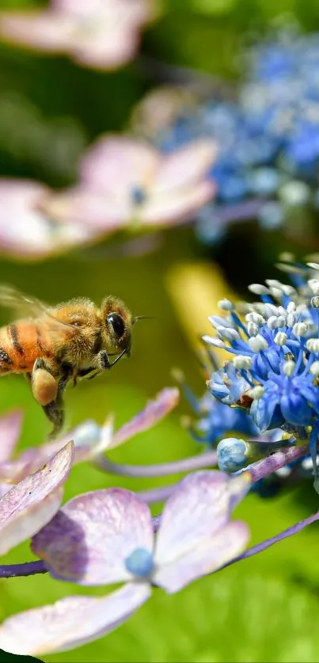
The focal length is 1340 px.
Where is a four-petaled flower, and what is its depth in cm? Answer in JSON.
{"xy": [135, 186], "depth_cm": 15.3}
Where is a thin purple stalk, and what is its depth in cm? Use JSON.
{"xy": [157, 467], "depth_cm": 10.6}
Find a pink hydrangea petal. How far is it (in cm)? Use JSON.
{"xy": [95, 537], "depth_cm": 9.1}
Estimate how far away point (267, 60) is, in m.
0.165
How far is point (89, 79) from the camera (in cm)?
19.6
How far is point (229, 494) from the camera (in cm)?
8.7
